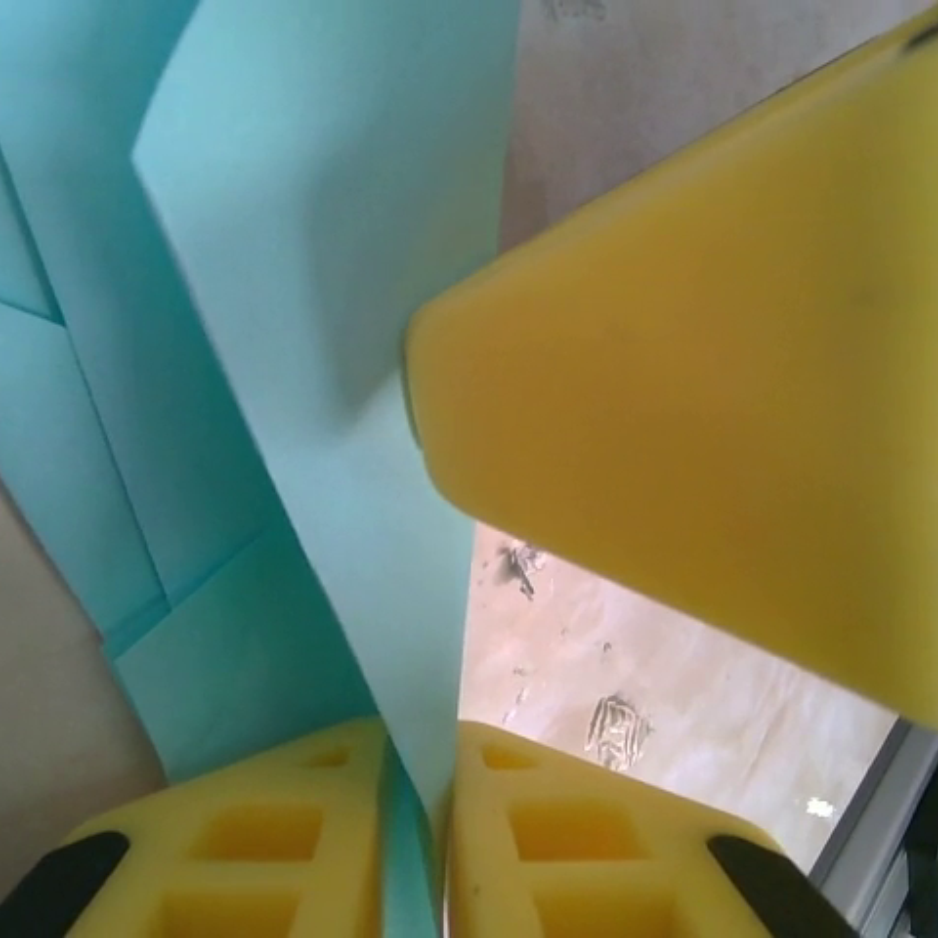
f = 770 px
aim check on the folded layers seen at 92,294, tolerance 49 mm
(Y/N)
N.
